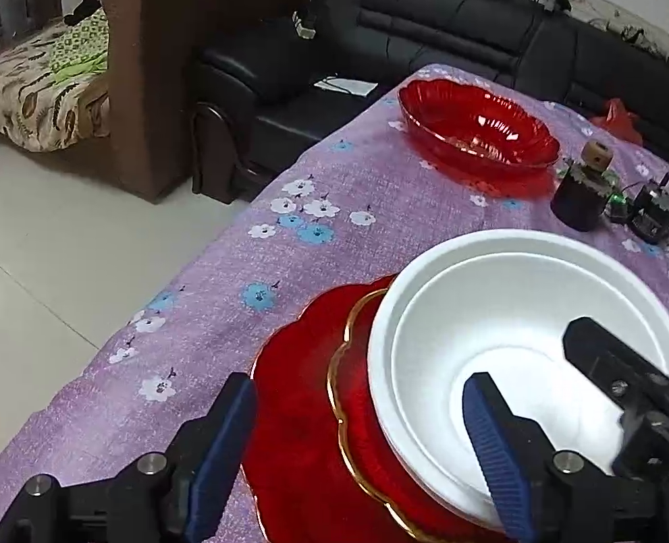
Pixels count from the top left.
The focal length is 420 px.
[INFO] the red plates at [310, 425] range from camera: 22 centimetres
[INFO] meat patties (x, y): Not in this picture
